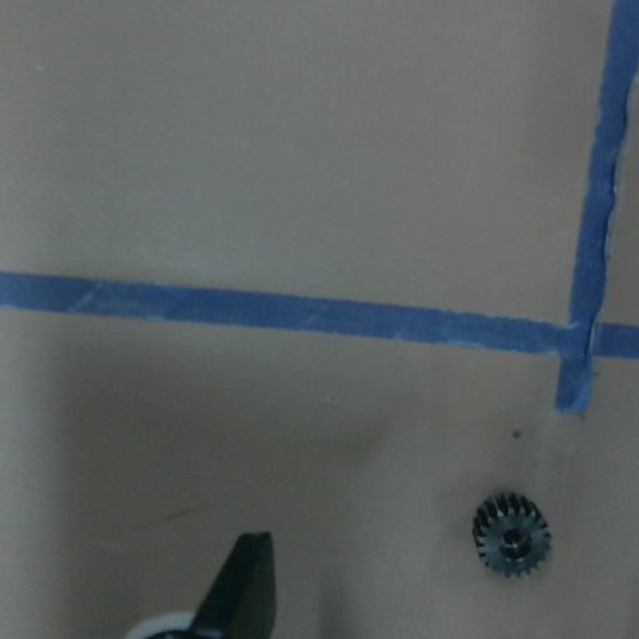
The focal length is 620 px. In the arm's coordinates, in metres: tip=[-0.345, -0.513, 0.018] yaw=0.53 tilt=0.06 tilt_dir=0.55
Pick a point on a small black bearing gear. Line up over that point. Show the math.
Small black bearing gear: at (510, 529)
Going straight down, the gripper lands at: (446, 504)
Offset right in the picture ≈ 0.019 m
Offset up in the picture ≈ -0.005 m
Picture right, in the arm's axes = (cos(yaw), sin(yaw)) = (cos(0.53), sin(0.53)) = (0.863, 0.506)
Picture up, in the arm's axes = (-sin(yaw), cos(yaw)) = (-0.506, 0.863)
Move = offset right × picture right + offset up × picture up = 0.019 × (0.863, 0.506) + (-0.005) × (-0.506, 0.863) = (0.019, 0.005) m
Goal = tip + move = (-0.345, -0.513) + (0.019, 0.005) = (-0.326, -0.508) m
Length of the move = √(0.019² + 0.005²) = 0.01965 m
Lined up to begin with (within 0.02 m)? 0.01965 < 0.02, so yes
